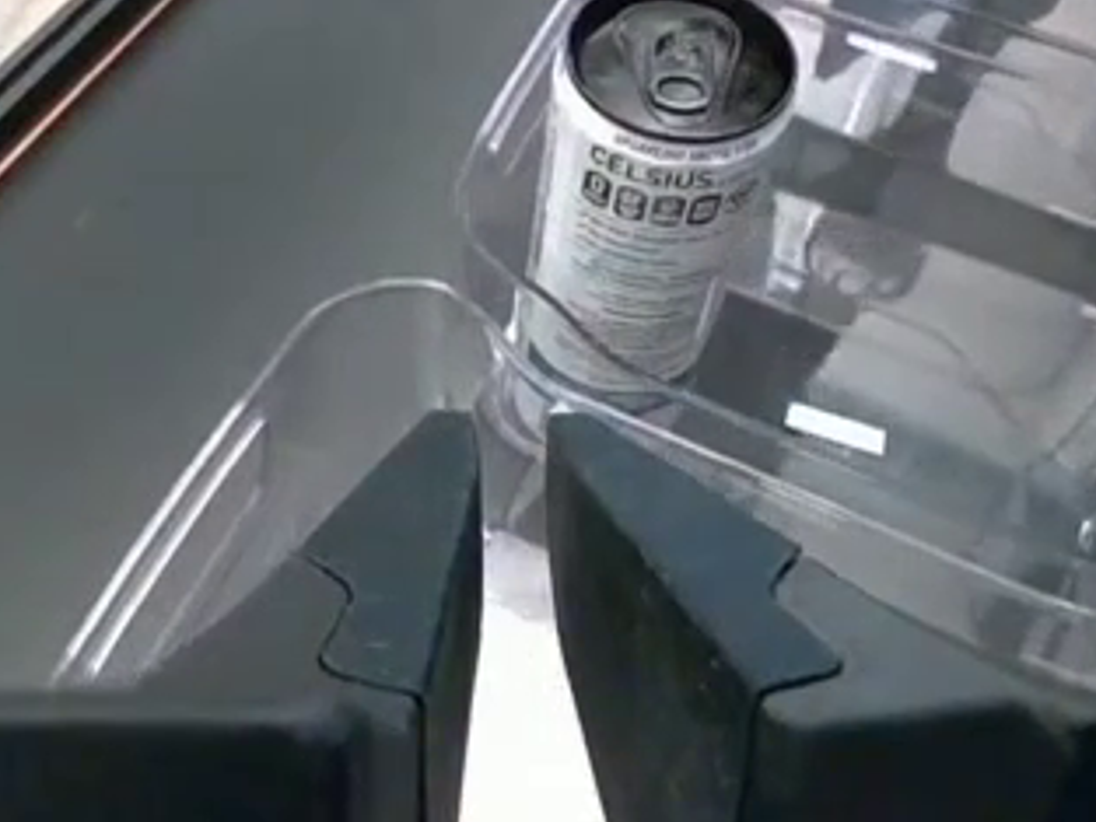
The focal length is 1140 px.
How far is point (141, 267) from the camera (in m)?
0.43
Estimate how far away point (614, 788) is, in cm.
8.5
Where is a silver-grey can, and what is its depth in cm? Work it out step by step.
Position in the image: (670, 190)
Endpoints: (546, 142), (762, 201)
Apparent size = sqrt((762 - 546)^2 + (201 - 142)^2) = 224 px
Physical size ≈ 5.4 cm
Distance from the camera = focal length * physical size / apparent size = 1140 * 5.4 / 224 = 27.5 cm
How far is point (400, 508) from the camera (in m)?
0.08
